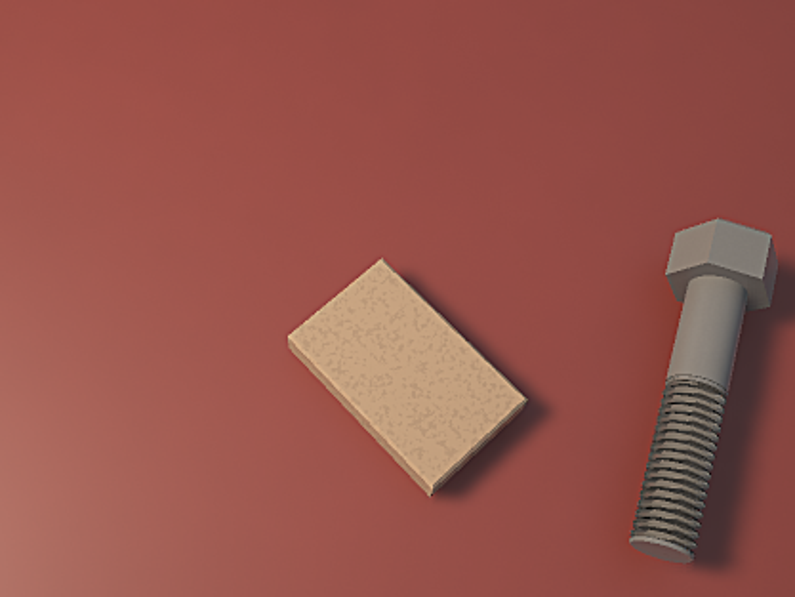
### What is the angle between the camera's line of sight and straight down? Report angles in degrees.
24

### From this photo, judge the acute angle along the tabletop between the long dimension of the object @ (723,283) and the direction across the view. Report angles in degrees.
72

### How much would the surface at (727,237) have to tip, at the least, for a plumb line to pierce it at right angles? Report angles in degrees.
0

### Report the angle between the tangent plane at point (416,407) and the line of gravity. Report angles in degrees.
90

